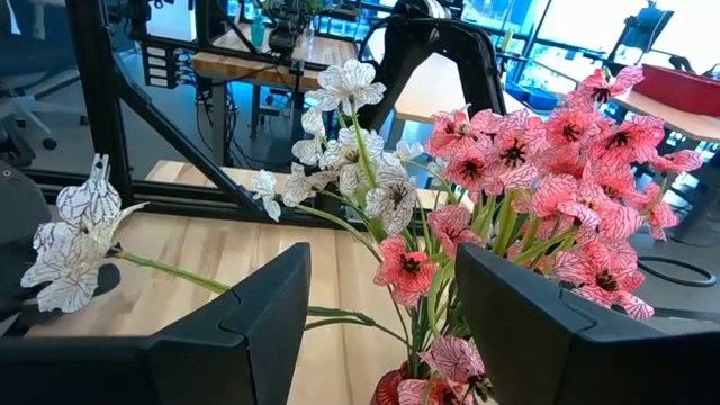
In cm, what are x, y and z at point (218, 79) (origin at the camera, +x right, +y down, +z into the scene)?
(-57.6, -49.9, 151.3)

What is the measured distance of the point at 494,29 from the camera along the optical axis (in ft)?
14.345

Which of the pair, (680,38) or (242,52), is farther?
(680,38)

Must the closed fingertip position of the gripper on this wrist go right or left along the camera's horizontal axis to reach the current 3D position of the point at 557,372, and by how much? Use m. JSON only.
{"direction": "right", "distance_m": 0.024}

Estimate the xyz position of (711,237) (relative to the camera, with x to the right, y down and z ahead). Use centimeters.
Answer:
(263.0, 28.8, 268.5)

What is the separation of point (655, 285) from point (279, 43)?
2.436 meters

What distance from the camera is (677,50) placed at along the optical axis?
3.108 m

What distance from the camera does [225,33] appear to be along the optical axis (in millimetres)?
1821

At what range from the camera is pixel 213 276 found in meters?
0.540

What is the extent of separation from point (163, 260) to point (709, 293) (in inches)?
114.24

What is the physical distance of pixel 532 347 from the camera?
7.0 cm

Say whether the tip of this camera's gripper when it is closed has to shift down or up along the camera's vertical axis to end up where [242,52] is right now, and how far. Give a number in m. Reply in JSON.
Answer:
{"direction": "up", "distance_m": 0.662}

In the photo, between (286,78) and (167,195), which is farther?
(286,78)

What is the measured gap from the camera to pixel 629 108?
7.461 feet

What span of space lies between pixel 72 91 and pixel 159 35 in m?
1.773

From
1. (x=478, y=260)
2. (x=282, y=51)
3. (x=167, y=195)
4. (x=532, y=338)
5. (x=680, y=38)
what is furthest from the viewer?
(x=680, y=38)

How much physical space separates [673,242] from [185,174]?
3.180 metres

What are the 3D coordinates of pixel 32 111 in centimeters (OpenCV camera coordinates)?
(-213.5, -57.3, 237.2)

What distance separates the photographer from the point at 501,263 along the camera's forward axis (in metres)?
0.088

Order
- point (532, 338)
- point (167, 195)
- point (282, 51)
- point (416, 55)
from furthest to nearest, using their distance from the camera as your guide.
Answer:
point (282, 51)
point (167, 195)
point (416, 55)
point (532, 338)

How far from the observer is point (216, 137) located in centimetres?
169.8

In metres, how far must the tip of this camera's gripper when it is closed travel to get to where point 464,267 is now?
0.021

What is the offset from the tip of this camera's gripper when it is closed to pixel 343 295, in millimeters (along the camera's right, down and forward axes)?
(-32, 127, 448)

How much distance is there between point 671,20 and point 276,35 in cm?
359.3

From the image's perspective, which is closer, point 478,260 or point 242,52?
point 478,260

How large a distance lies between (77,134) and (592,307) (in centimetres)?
295.5

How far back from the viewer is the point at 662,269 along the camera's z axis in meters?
2.260
